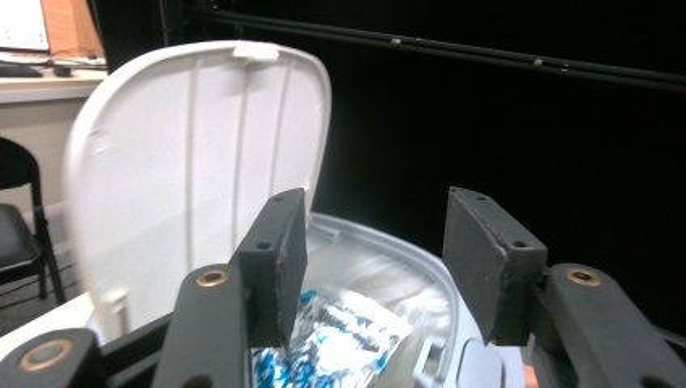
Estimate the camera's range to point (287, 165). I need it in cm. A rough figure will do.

23 cm

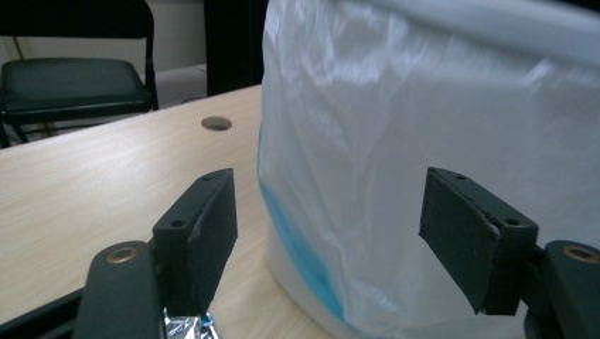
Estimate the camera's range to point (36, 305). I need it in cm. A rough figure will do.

24 cm

